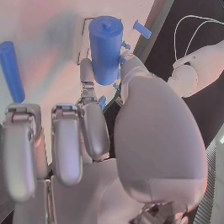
The range from the camera to the blue peg at x=10, y=71 is 6.7 centimeters.
The Euclidean distance from the spot at pixel x=65, y=92 to the blue peg at x=10, y=71 measures 11.4 centimeters.
The camera's distance to the spot at pixel x=65, y=92 comes out to 18.1 centimeters.
For the spot at pixel x=37, y=64 versus the spot at pixel x=17, y=4, closer to the camera is the spot at pixel x=17, y=4.
distance from the spot at pixel x=81, y=50 to the spot at pixel x=37, y=64 is roughly 5.9 centimeters
The range from the camera to the spot at pixel x=81, y=50 is 13.8 centimeters.
